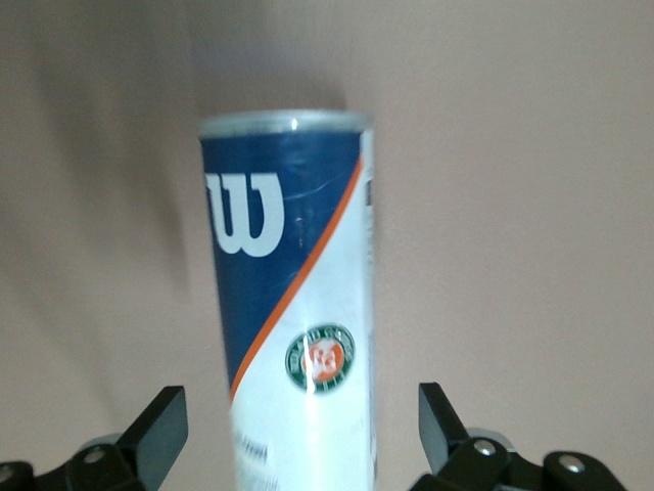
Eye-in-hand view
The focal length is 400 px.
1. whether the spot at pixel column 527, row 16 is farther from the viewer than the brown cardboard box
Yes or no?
can't see any brown cardboard box
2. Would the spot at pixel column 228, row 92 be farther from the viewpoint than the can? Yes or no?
yes
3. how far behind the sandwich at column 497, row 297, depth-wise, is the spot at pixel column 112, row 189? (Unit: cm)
not visible
